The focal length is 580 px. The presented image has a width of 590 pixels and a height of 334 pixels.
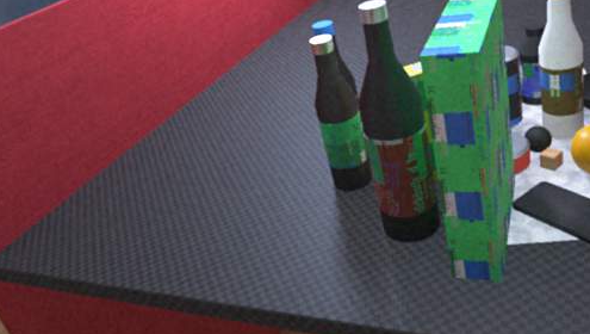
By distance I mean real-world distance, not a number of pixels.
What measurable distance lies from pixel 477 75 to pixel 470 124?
2.07 inches

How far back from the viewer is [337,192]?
880 mm

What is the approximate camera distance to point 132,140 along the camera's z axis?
121.0 cm

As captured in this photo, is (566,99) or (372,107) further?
(566,99)

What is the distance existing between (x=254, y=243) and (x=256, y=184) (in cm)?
15.8

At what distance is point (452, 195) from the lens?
604mm

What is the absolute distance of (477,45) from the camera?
1.707 ft

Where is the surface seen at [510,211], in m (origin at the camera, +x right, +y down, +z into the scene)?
(0.276, 0.057, 0.730)

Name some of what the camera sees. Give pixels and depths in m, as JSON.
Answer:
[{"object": "box", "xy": [471, 131], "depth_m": 0.555}, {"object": "phone", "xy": [579, 216], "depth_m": 0.686}, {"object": "ball", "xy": [539, 138], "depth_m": 0.811}]

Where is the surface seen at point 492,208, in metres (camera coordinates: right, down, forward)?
(0.205, 0.043, 0.594)

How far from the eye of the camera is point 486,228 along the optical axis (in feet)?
2.003

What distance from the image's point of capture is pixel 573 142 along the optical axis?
0.751 meters

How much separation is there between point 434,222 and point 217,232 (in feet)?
1.047

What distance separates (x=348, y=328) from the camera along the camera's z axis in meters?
0.656

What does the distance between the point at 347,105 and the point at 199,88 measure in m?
0.655

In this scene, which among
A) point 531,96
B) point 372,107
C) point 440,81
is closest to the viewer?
point 440,81

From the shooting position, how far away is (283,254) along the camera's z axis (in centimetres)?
78.5
